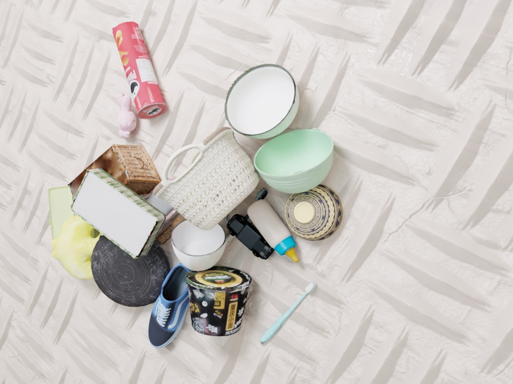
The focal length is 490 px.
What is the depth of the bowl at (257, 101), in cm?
98.0
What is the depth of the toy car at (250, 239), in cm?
102.2
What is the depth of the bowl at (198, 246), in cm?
103.6
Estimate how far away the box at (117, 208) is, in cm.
108.0
